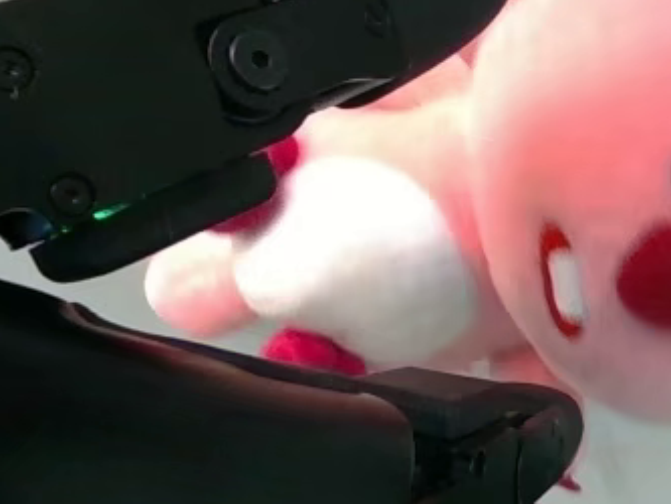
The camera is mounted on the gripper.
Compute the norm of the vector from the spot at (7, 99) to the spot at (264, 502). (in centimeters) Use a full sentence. Measured point to point, the spot at (7, 99) and the spot at (264, 502) are 4.4 centimetres apart.
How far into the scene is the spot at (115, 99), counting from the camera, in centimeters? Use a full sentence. Along the camera's viewing axis, the spot at (115, 99) is 8.4 centimetres out.
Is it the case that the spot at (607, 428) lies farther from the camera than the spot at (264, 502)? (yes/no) Yes
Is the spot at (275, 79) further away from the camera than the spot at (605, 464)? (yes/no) No
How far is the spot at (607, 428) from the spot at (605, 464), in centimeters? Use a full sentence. The distance separating the spot at (607, 428) and the spot at (605, 464) is roughly 3.7 centimetres.
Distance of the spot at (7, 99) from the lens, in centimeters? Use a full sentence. The spot at (7, 99) lies at roughly 7.7 centimetres from the camera.
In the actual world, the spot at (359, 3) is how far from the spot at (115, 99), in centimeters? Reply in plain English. Straight-line distance, the spot at (359, 3) to the spot at (115, 99): 3.5 centimetres.
